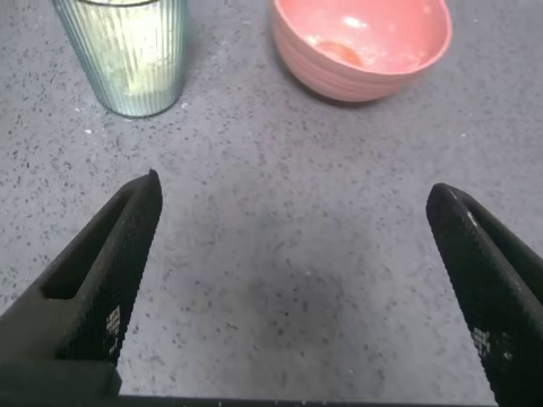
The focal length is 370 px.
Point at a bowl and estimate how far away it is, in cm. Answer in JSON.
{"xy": [358, 45], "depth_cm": 35.5}
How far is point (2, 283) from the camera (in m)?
0.228
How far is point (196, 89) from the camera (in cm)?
31.3
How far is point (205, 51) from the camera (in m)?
0.332
